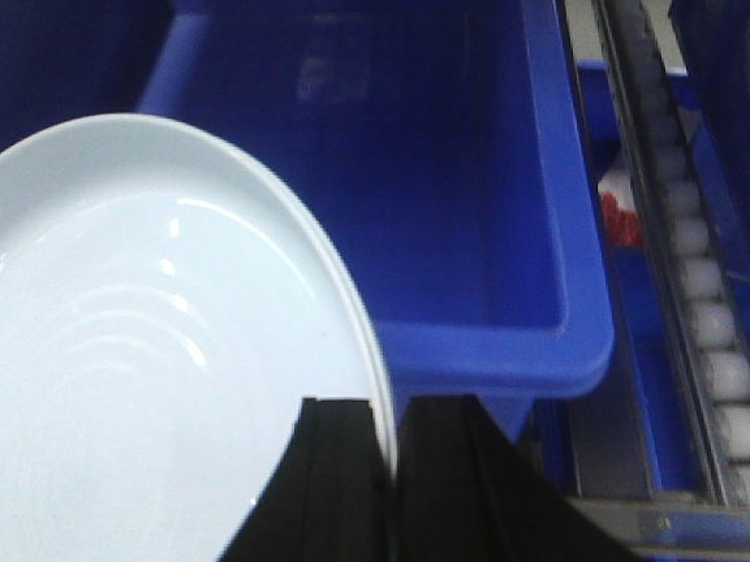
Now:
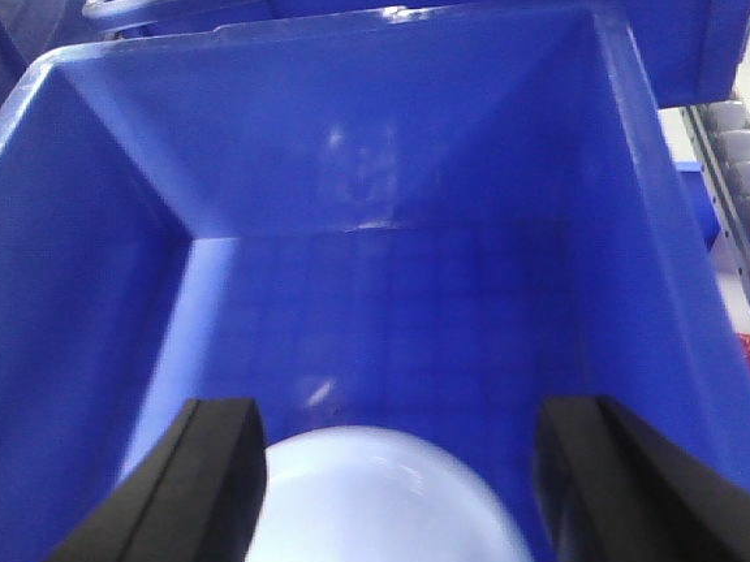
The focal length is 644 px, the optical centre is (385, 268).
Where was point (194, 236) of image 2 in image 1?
[176, 10]
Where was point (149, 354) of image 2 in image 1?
[134, 90]
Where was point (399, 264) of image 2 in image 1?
[344, 44]
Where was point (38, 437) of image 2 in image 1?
[52, 104]
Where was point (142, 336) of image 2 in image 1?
[129, 77]
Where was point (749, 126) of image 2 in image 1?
out of view
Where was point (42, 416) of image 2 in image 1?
[56, 90]
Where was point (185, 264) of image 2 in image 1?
[165, 35]
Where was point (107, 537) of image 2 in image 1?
on the gripper
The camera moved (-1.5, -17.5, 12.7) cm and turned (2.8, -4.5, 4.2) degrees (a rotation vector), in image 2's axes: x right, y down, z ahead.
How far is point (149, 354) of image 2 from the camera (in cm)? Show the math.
Match in image 1: (134, 90)
Lens distortion: small
Corrected for the turn = (134, 90) rotated by (-2.8, 4.5, -4.2) degrees = (182, 144)
Disparity in y = 144 - 354 = -210 px
Pixels from centre = 144 - 268 = -124 px
Depth = (focal length * move down - pixels from centre * move ahead) / disparity = (644 * (-17.5) - (-124) * 12.7) / (-210) = (-11270 - (-1574.8)) / (-210) = -9695.2 / (-210) = 46.2 cm
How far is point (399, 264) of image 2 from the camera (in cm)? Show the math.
Match in image 1: (344, 44)
Lens distortion: small
Corrected for the turn = (344, 44) rotated by (-2.8, 4.5, -4.2) degrees = (380, 81)
Disparity in y = 81 - 264 = -183 px
Pixels from centre = 81 - 268 = -187 px
Depth = (focal length * move down - pixels from centre * move ahead) / disparity = (644 * (-17.5) - (-187) * 12.7) / (-183) = (-11270 - (-2374.9)) / (-183) = -8895.1 / (-183) = 48.6 cm
